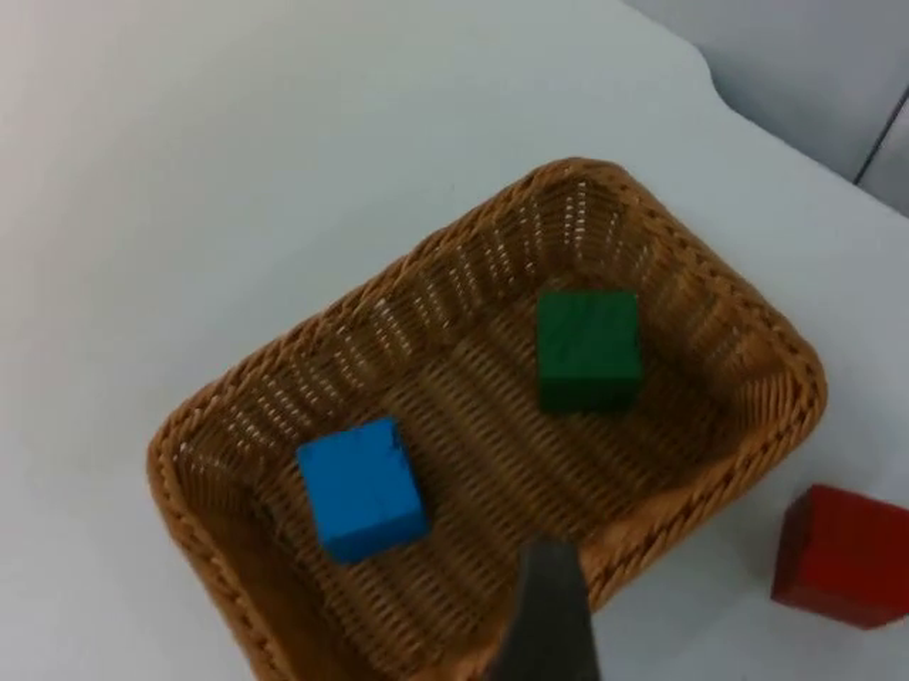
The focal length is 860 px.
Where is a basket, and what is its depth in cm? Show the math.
Location: (712, 298)
Edge pixels: (224, 614), (734, 274)
Size in pixels = √((734 - 224)² + (614 - 274)²) = 613 px
Physical size ≈ 29.1 cm
Depth = focal length × physical size / size in pixels = 860 × 29.1 / 613 = 40.8 cm
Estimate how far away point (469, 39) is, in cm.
60.5
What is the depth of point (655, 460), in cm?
45.2
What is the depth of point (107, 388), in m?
0.506
